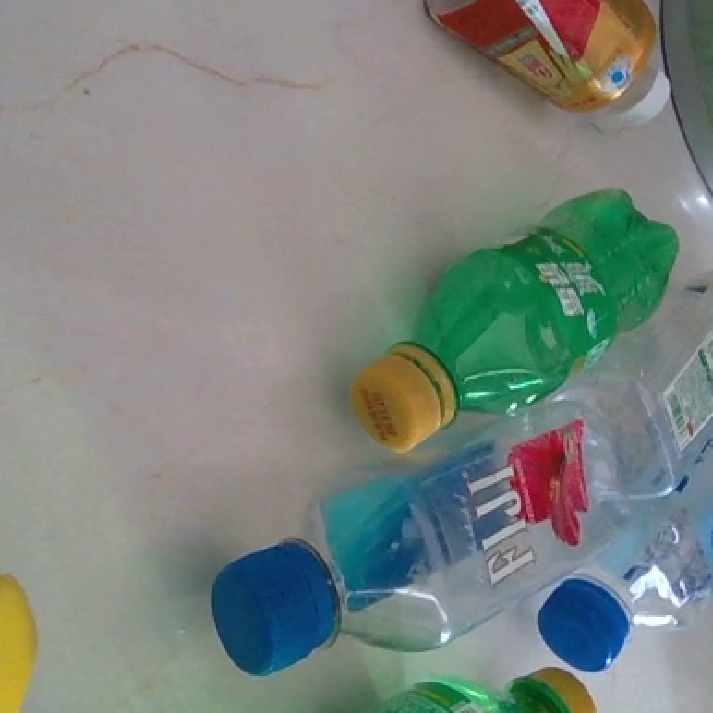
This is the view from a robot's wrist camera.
Would the green bottle seen at (514, 314) take up less room on the table than the yellow cap seen at (403, 396)?
=> no
In a copy of this image mirrored left-to-right, is the green bottle seen at (514, 314) to the right or left of the yellow cap seen at (403, 396)?
=> left
A snug case is made for the yellow cap seen at (403, 396) and another for the green bottle seen at (514, 314). Which case should the gripper reach for to store the green bottle seen at (514, 314), the bigger box or the smaller box?
=> the bigger box
To shrink the gap between the green bottle seen at (514, 314) and the yellow cap seen at (403, 396), which way in the picture should the green bottle seen at (514, 314) be slid, right or left?
=> left
